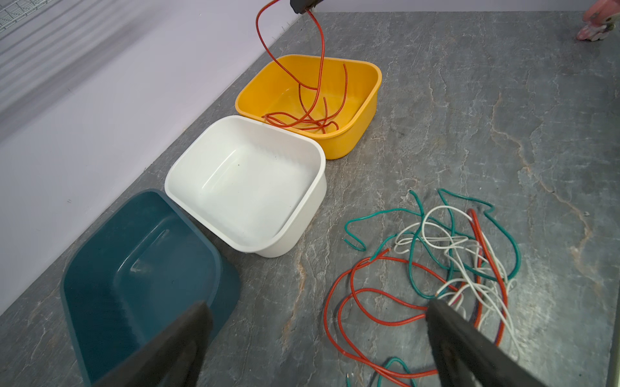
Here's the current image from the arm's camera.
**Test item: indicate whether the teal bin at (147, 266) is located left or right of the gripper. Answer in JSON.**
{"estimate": "left"}

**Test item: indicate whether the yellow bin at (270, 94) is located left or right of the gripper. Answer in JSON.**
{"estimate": "left"}

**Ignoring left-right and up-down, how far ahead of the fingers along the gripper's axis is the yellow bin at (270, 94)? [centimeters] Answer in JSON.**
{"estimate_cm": 43.3}

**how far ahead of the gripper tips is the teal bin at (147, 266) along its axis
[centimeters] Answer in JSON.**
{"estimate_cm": 19.9}

